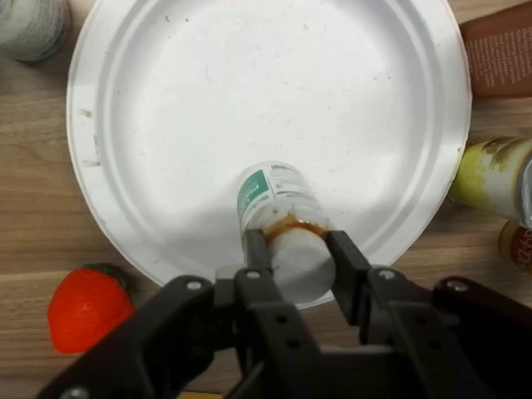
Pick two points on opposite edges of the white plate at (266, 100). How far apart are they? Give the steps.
True size ≈ 22.0 cm
Edge pixels: (68, 142), (465, 142)
Size in the image = 465 − 68 = 397 px
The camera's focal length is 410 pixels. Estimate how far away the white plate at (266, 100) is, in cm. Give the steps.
Depth = focal length × true size ÷ size in the image = 410 × 22.0 ÷ 397 = 22.7 cm
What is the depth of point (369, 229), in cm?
24.9
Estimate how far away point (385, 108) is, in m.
0.238
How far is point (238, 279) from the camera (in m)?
0.126
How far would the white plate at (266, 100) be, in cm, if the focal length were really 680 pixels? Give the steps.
Depth = focal length × true size ÷ size in the image = 680 × 22.0 ÷ 397 = 37.7 cm
